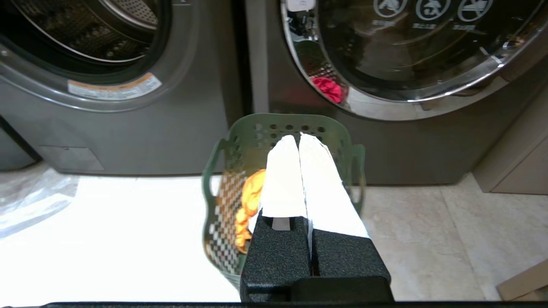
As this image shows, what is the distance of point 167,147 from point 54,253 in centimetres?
41.2

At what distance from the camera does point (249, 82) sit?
0.680 meters

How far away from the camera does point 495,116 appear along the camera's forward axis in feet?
2.187

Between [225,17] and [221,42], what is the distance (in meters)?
0.054

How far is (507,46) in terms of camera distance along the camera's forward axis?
529 millimetres

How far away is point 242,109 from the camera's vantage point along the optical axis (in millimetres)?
753

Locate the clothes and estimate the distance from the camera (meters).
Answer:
(250,192), 0.720 meters

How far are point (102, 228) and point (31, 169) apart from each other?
406 millimetres

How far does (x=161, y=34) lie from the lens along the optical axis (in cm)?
59.4

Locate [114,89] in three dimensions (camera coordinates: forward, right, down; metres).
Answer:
(0.692, -0.406, -0.164)

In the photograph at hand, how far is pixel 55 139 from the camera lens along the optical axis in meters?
0.785

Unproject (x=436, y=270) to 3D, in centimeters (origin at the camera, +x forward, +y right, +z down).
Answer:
(71.3, 42.4, 30.7)

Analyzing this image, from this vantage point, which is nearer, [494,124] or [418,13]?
[418,13]

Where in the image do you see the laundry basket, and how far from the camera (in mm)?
(244,141), 685 mm

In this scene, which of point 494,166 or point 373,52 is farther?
point 494,166

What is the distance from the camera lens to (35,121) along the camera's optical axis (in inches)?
29.09

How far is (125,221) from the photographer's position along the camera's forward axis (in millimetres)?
807

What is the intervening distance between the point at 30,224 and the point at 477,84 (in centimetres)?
122.1
